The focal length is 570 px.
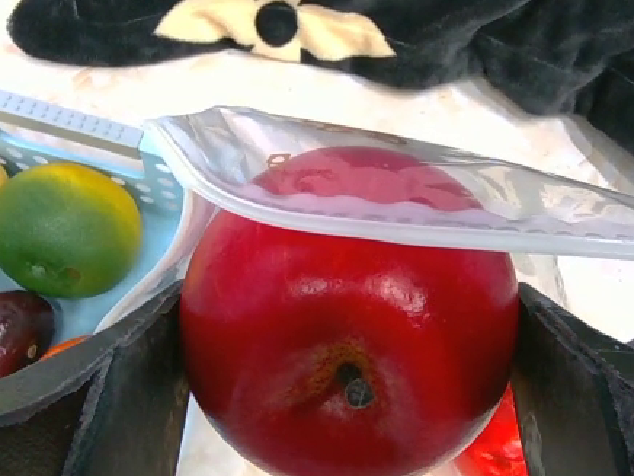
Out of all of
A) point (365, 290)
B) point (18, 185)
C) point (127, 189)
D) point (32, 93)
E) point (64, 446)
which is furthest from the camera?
point (32, 93)

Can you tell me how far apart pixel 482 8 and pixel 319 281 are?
0.314 metres

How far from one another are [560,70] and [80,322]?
1.156 ft

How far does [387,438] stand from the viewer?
0.366ft

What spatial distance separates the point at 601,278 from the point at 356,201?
13.64 inches

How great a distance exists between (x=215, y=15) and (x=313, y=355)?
0.332m

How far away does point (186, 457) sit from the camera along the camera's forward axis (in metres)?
0.323

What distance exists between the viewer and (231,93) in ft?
1.316

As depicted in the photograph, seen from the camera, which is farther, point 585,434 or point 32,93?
point 32,93

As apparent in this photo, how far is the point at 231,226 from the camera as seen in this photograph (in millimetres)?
114

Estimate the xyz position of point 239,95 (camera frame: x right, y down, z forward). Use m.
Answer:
(-0.054, -0.100, 0.401)

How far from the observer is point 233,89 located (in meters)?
0.403

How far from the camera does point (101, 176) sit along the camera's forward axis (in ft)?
1.022

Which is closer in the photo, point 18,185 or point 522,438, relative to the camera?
point 522,438

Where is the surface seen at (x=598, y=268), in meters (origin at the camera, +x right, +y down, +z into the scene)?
(0.201, 0.022, 0.395)

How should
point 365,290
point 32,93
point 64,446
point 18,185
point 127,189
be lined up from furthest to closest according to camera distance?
point 32,93, point 127,189, point 18,185, point 365,290, point 64,446

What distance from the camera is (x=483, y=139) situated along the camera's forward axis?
0.416 m

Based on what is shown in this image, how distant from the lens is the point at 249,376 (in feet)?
0.361

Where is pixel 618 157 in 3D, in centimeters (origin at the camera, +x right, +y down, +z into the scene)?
(23.6, -6.2, 42.7)

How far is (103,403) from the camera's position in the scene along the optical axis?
9.1 cm

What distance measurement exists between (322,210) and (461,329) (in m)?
0.035

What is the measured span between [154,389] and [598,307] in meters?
0.355

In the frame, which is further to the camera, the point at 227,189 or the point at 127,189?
the point at 127,189
